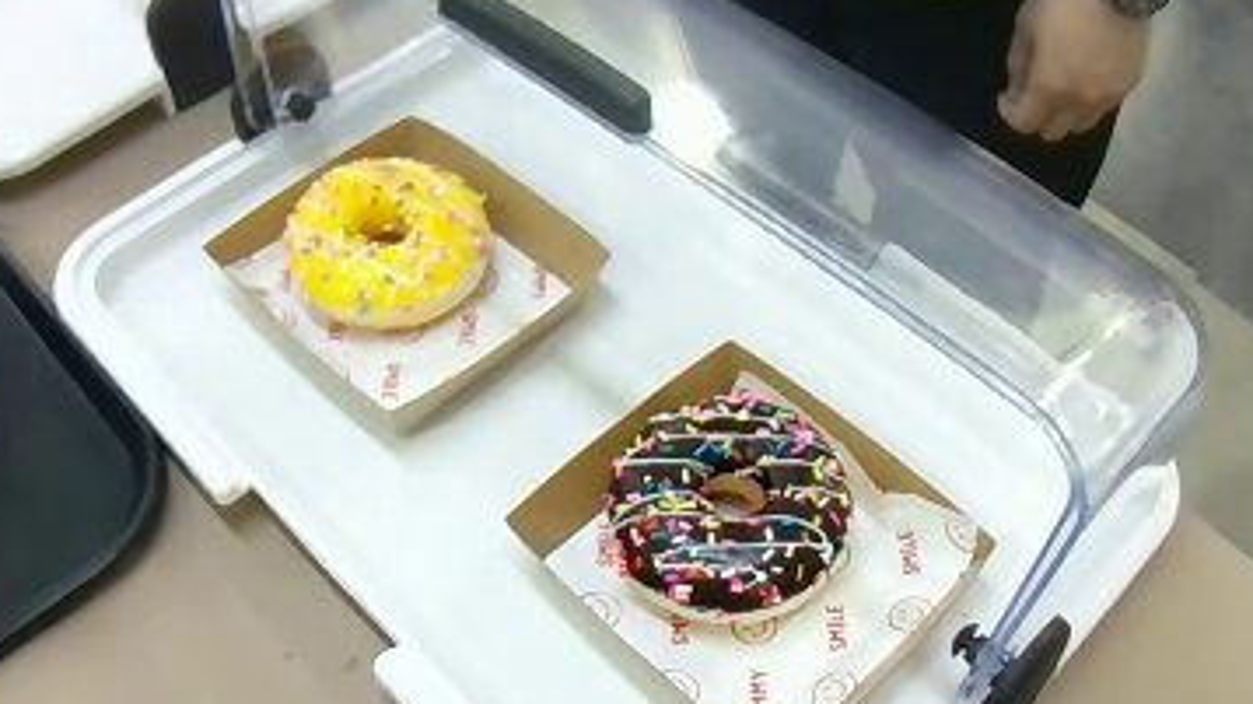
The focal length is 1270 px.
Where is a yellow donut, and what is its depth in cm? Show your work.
Location: (386, 239)
Opposite edges: (285, 243), (488, 243)
Apparent size = 488 - 285 = 203 px
Actual size ≈ 9.1 cm
Depth = focal length * actual size / apparent size = 1270 * 9.1 / 203 = 56.9 cm
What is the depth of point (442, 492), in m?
0.515
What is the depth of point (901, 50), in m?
0.836
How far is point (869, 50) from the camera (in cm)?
85.4
